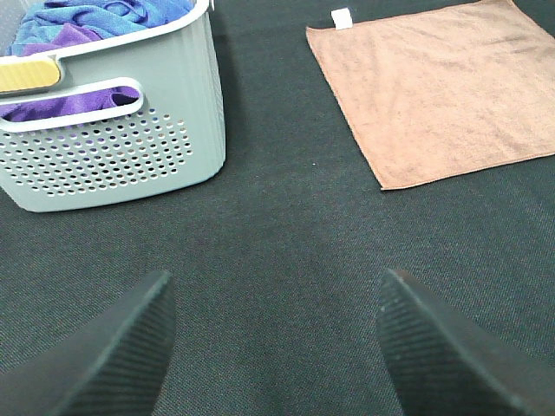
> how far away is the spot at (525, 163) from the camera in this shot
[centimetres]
47.3 cm
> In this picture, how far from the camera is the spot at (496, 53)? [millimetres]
610 mm
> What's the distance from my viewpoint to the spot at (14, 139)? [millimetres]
367 mm
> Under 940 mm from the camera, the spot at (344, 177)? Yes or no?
yes
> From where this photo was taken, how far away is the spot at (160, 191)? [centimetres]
46.1 cm
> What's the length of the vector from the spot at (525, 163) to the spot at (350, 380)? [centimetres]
31.1 cm
